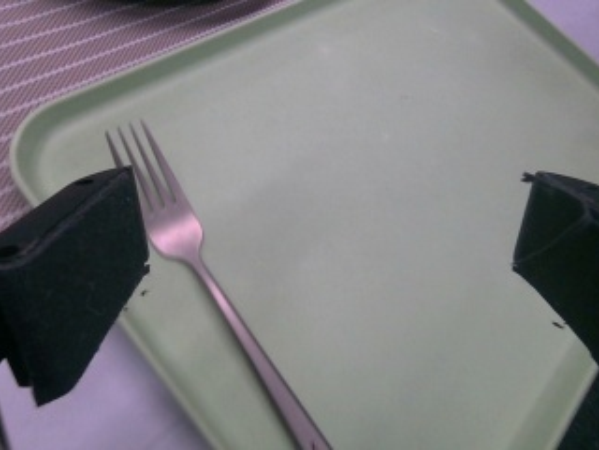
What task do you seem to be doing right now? Possibly picking up or placing a fork
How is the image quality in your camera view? Dim and slightly soft
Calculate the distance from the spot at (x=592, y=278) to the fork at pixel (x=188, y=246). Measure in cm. About 15.4 centimetres.
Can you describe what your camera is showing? A metal fork lies on a pale green tray between two dark gripper fingers, with a striped woven surface at the upper left.
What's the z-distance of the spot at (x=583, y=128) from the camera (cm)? About 29.6 centimetres.
